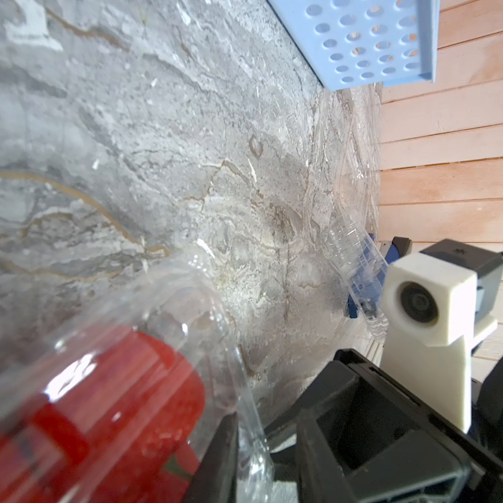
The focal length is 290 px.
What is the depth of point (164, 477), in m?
0.083
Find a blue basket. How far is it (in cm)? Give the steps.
Location: (366, 40)
Edges: (296, 43), (437, 43)
Apparent span = 437 - 296 = 141 px
Actual span ~ 8.5 cm
Distance from the camera = focal length * actual span / apparent span = 290 * 8.5 / 141 = 17.5 cm
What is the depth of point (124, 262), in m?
0.095
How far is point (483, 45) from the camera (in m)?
0.473
